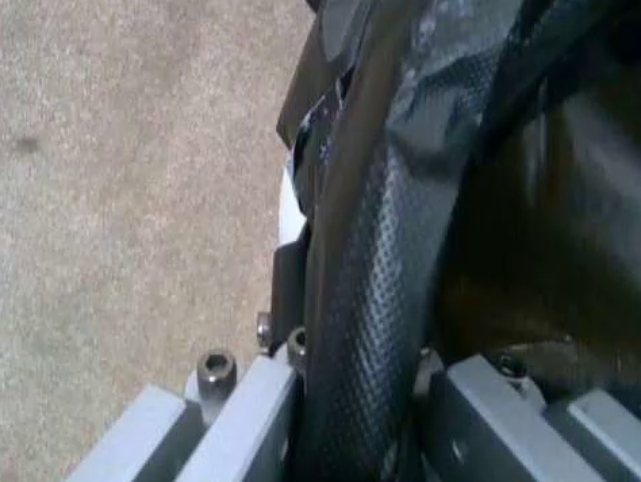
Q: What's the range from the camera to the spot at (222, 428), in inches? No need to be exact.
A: 3 inches
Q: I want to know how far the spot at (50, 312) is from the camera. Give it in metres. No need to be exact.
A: 0.41 metres
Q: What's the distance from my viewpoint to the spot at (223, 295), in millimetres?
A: 554 millimetres
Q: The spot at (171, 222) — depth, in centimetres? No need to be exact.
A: 50 centimetres
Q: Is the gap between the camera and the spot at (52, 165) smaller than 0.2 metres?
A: Nope
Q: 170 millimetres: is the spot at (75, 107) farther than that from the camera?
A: Yep
